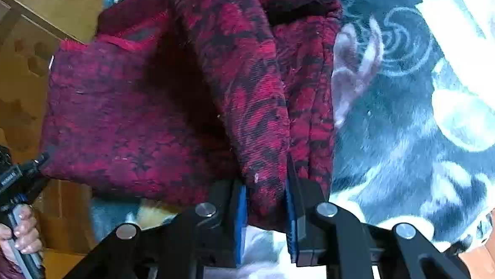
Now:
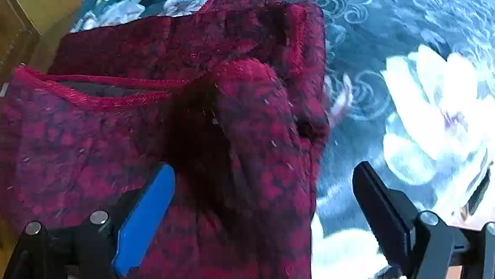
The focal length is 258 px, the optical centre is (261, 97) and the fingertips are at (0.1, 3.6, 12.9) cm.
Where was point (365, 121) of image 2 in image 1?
[405, 77]
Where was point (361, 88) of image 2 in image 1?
[394, 32]
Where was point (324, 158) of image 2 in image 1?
[355, 133]
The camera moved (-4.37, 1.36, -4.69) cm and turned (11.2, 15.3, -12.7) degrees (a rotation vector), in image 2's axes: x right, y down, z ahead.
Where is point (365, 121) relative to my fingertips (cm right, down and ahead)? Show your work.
Match in image 1: (405, 77)
Lens distortion: too large to triangulate
Estimated depth ≈ 22.0 cm
Right of the camera ≈ 9.4 cm
Down from the camera ≈ 2.2 cm
From the fingertips = (right, down, depth) - fingertips = (9.4, 2.2, 22.0) - (0.1, 3.6, 12.9) = (9.3, -1.4, 9.1) cm
Between the fingers? no
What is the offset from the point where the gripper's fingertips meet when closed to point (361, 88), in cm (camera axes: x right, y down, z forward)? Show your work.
Match in image 1: (394, 32)
Lens distortion: too large to triangulate
Estimated depth ≈ 23.7 cm
Right of the camera ≈ 9.7 cm
Down from the camera ≈ -0.9 cm
From the fingertips = (right, down, depth) - fingertips = (9.7, -0.9, 23.7) - (0.1, 3.6, 12.9) = (9.6, -4.5, 10.8) cm
Between the fingers? no
